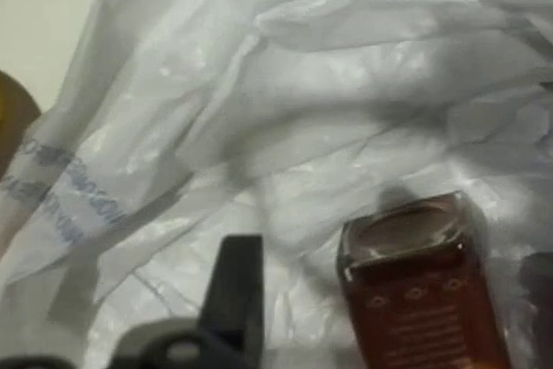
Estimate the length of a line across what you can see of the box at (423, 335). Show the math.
Real span ≈ 4.2 cm
Endpoints: (361, 351), (495, 317)
Span in pixels = √((495 − 361)² + (351 − 317)²) = 138 px
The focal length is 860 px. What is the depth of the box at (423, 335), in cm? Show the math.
Distance from the camera = focal length × real span ÷ span in pixels = 860 × 4.2 ÷ 138 = 26.2 cm
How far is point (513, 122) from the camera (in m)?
0.277
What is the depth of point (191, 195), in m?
0.282
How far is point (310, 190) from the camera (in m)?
0.287
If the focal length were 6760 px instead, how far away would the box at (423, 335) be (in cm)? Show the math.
Distance from the camera = focal length × real span ÷ span in pixels = 6760 × 4.2 ÷ 138 = 205.7 cm
